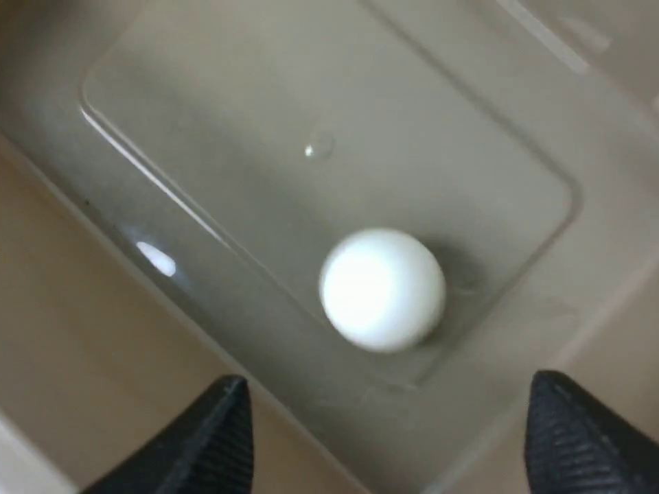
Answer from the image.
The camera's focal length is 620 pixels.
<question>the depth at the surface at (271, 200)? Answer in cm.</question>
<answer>23.2 centimetres</answer>
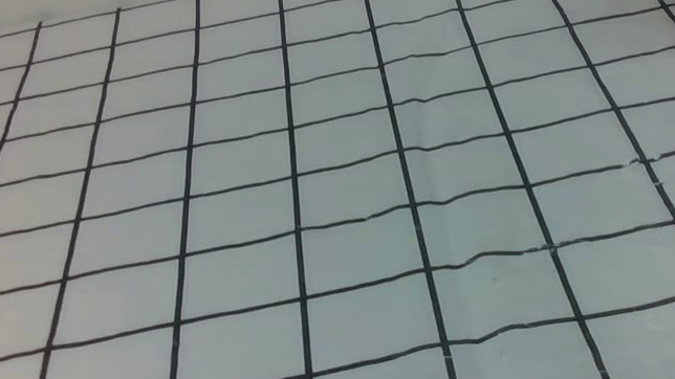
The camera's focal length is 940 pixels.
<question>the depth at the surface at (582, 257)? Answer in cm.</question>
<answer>33.3 centimetres</answer>
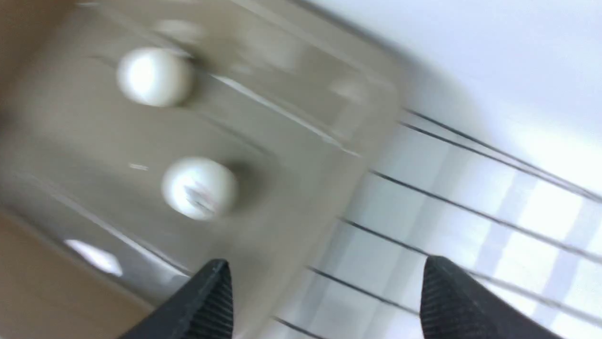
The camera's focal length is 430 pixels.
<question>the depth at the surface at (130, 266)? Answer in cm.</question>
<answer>30.3 centimetres</answer>
